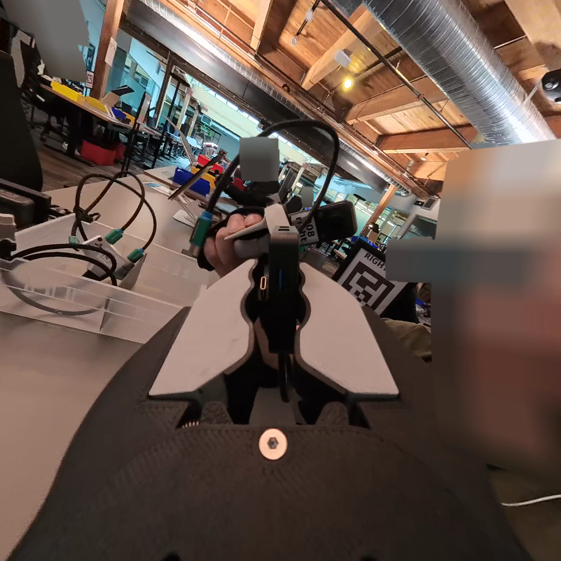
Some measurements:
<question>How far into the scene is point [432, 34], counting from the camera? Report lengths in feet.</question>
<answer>approximately 6.3 ft</answer>
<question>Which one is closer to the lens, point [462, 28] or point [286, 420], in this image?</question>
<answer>point [286, 420]</answer>
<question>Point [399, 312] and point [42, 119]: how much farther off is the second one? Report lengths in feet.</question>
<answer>approximately 8.5 ft</answer>
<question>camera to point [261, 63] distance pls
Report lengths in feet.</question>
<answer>approximately 15.5 ft</answer>
